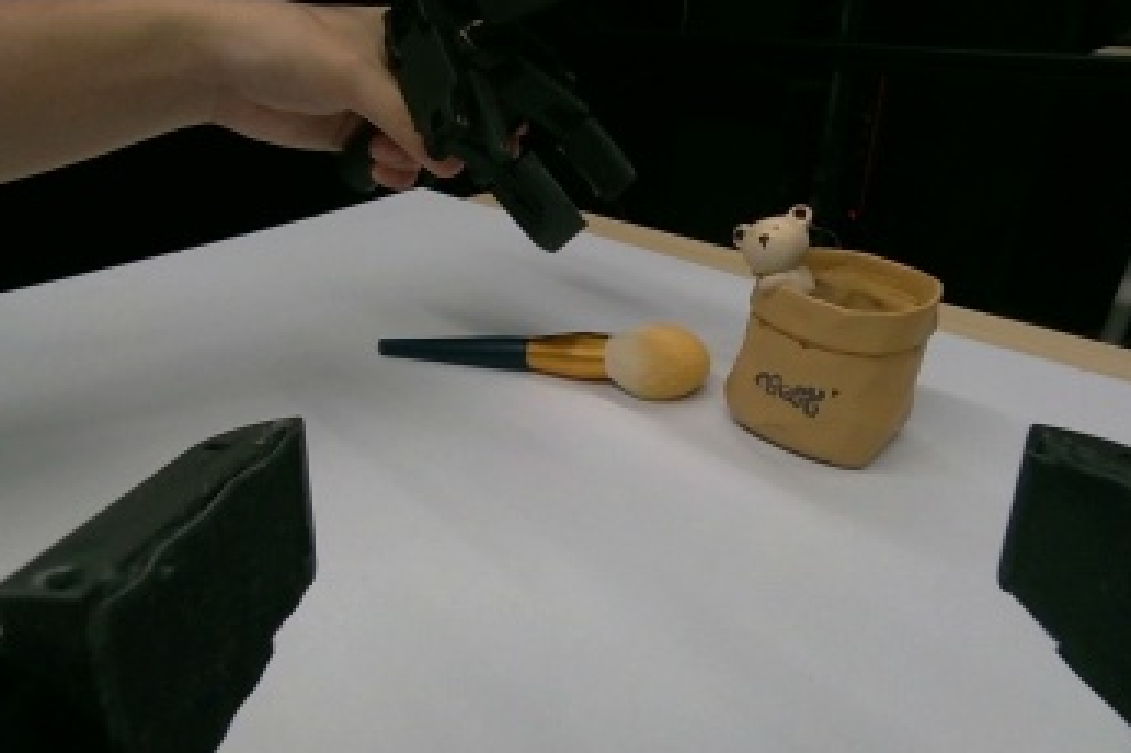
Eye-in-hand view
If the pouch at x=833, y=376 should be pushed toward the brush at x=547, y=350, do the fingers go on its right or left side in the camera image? right
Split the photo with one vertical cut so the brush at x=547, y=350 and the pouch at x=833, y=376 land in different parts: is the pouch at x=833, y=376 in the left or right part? right
